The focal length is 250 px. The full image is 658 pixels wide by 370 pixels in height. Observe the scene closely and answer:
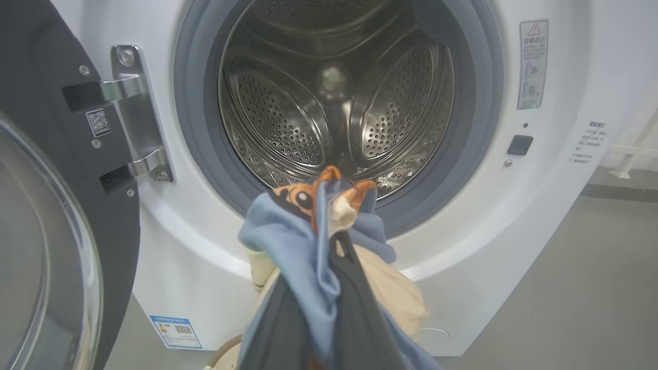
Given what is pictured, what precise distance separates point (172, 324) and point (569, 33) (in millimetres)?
640

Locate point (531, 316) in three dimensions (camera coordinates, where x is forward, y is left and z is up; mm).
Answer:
(582, -494, -331)

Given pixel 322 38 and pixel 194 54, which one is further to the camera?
pixel 322 38

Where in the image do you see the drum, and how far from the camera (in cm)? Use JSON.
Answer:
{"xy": [333, 97], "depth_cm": 53.8}

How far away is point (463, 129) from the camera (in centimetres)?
27.5

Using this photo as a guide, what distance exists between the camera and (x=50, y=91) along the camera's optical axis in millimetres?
162

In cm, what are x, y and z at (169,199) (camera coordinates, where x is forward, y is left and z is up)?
(30.8, 19.2, -2.6)

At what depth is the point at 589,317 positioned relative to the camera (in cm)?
58.1

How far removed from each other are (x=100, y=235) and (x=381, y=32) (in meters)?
0.507

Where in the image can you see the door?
[56,205]

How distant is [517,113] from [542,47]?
0.206ft

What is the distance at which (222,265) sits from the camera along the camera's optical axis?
34.3 centimetres

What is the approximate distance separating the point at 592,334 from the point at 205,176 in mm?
881

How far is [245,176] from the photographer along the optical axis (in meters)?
0.342

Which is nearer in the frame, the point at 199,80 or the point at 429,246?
the point at 199,80

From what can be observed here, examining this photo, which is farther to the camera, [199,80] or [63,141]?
[199,80]

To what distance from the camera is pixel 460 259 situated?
1.107 feet

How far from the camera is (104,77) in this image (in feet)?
0.742

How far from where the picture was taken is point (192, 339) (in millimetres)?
443
